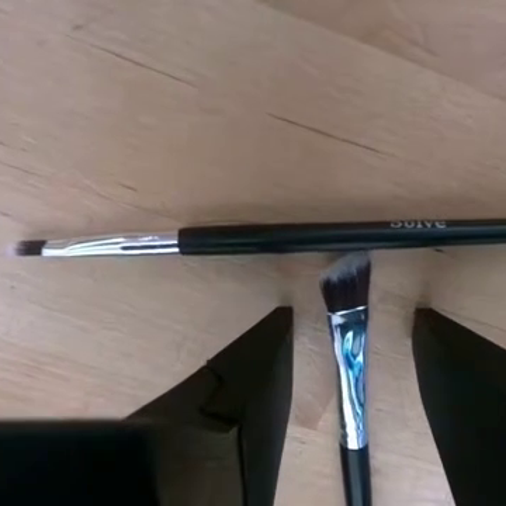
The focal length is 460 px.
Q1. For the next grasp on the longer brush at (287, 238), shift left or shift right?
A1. Should be left.

